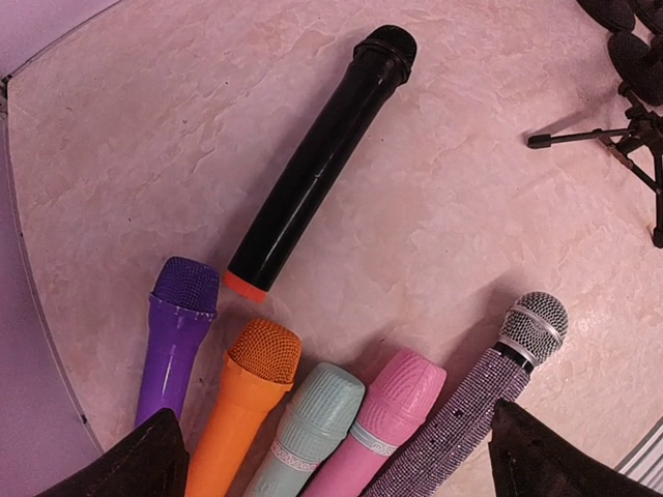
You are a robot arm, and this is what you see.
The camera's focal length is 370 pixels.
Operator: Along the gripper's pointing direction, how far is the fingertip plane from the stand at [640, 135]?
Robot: I'd say 0.197 m.
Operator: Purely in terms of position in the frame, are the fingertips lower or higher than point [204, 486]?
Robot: The fingertips are higher in the frame.
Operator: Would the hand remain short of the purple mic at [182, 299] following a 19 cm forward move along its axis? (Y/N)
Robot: N
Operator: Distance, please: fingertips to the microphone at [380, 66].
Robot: The gap is 0.246 m.
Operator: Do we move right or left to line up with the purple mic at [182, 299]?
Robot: Pretty sure it's left.
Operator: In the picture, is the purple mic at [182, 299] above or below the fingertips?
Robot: The purple mic at [182, 299] appears above the fingertips in the picture.
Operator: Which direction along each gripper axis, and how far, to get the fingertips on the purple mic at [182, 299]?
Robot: The gripper should go 0.095 m left, 0.037 m down and 0.119 m forward.
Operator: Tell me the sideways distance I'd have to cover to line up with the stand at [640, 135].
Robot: Around 0.281 m right.
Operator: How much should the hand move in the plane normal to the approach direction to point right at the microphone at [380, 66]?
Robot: You'd move 0.036 m right and 0.100 m up.
